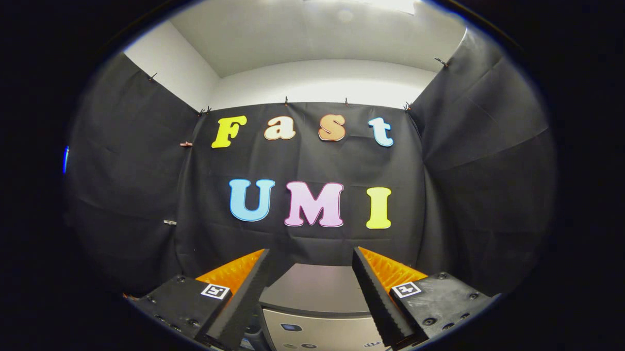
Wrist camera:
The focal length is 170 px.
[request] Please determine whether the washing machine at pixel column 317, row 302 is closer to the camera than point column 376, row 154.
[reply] yes
